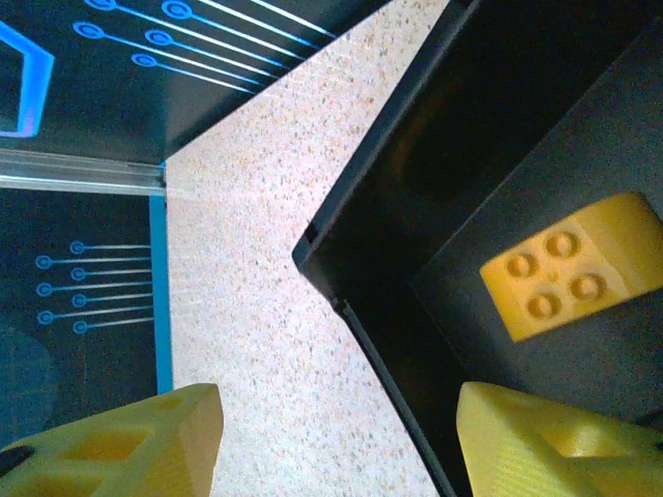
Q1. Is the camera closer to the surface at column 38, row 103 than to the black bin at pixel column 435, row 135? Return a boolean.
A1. False

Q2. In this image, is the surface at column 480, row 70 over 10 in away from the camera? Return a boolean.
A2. False

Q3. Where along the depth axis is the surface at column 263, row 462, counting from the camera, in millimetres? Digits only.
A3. 346

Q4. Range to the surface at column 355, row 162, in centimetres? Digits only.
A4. 13.4

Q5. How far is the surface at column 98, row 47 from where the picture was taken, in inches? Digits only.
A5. 11.1

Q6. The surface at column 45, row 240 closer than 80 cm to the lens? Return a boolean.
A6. True

